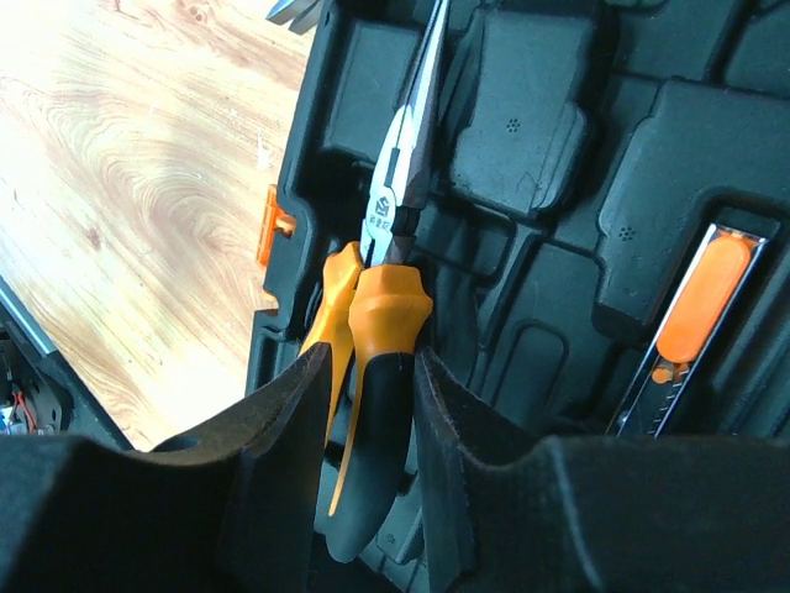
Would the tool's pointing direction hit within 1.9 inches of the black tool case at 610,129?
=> no
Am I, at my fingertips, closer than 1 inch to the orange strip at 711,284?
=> no
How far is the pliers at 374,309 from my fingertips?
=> approximately 1.0 inches
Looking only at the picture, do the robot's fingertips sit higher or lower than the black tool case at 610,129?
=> lower
